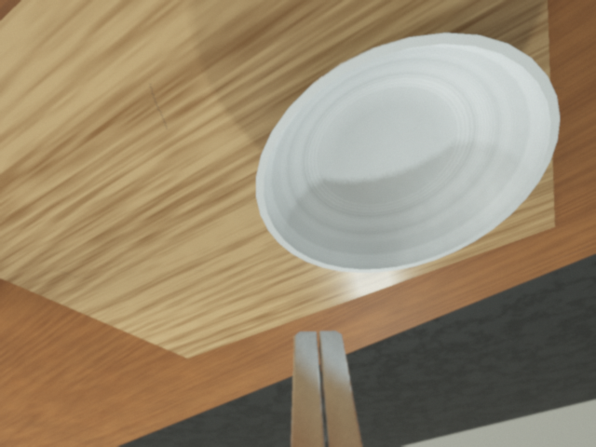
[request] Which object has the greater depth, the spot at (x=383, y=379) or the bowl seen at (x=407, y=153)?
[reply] spot at (x=383, y=379)
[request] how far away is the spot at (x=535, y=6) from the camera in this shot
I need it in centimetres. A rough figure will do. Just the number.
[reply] 12
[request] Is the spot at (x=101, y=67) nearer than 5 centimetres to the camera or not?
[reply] no
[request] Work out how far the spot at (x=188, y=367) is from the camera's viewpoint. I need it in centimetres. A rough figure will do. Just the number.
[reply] 33
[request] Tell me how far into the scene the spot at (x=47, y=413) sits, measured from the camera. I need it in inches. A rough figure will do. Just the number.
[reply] 15
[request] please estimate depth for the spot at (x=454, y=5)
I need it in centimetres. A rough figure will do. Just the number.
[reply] 12
